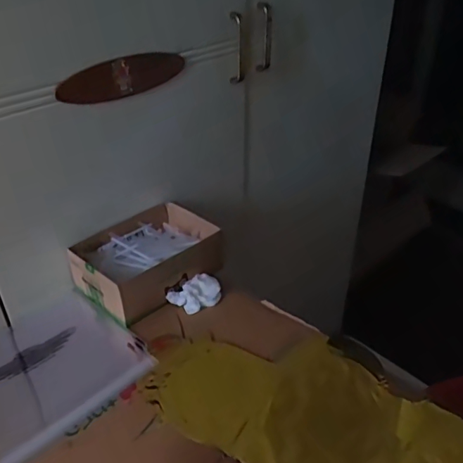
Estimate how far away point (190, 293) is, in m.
0.654
